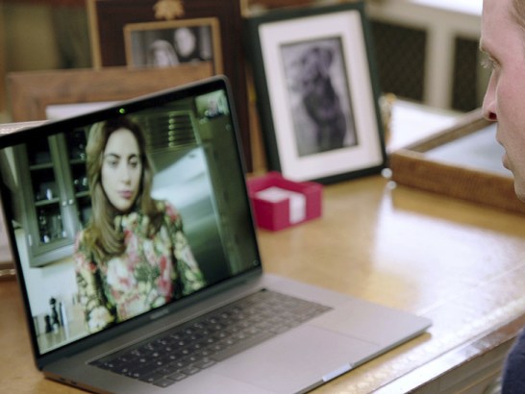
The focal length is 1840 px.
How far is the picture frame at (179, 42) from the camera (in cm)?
260.1
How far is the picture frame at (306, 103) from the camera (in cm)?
270.2
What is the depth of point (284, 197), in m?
2.57
